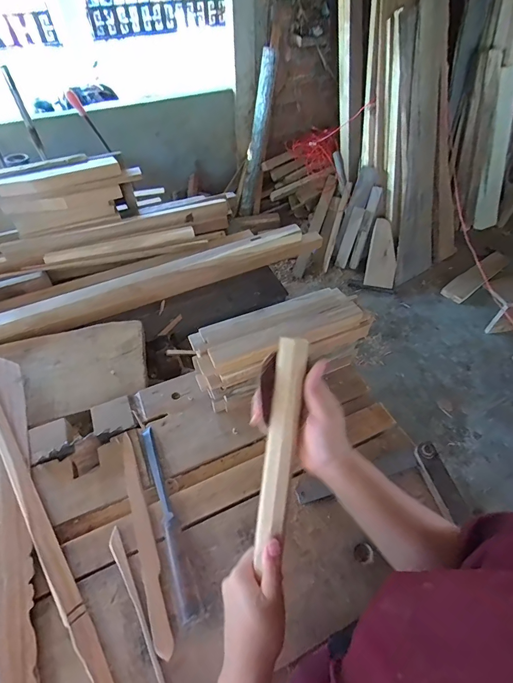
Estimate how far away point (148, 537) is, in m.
0.555
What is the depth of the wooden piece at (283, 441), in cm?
37.7
